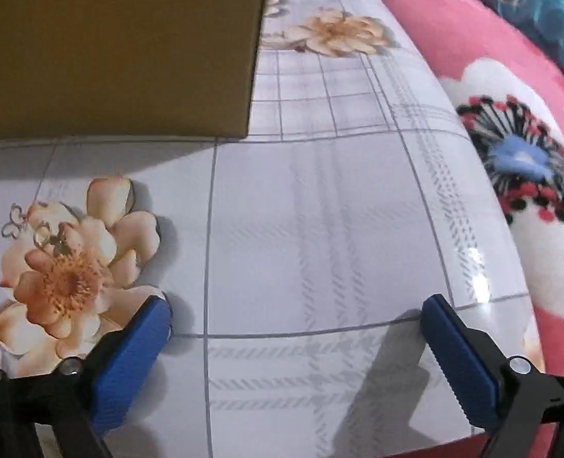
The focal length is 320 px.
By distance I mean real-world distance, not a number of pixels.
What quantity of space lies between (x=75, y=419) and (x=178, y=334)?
58mm

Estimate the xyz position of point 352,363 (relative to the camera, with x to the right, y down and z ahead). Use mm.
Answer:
(24, 48, 102)

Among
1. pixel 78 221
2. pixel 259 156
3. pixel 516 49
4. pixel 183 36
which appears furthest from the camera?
pixel 516 49

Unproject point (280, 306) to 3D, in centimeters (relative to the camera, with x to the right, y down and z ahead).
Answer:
(-0.1, 2.8, 11.4)

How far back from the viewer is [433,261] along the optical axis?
4.62 inches

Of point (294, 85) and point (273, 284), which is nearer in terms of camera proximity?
point (273, 284)

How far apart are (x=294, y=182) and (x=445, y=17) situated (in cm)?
25.6

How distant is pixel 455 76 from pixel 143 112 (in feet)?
0.692

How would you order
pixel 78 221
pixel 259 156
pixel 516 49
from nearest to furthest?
pixel 78 221
pixel 259 156
pixel 516 49

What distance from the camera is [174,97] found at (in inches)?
4.81

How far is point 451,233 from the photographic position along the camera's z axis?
0.403 ft

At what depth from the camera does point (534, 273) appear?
117mm

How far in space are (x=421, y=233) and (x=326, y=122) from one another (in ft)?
0.246

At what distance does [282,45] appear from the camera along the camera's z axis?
0.195m

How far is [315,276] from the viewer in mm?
119

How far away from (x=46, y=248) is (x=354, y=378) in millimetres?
136

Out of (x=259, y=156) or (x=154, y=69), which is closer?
(x=154, y=69)

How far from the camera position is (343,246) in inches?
4.88

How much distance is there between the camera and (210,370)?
10.1 cm

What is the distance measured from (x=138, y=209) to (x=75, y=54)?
73mm

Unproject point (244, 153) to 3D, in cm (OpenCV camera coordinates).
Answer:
(-1.8, -3.6, 14.6)

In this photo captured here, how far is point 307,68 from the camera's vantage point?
180 millimetres

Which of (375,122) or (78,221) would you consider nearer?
(78,221)
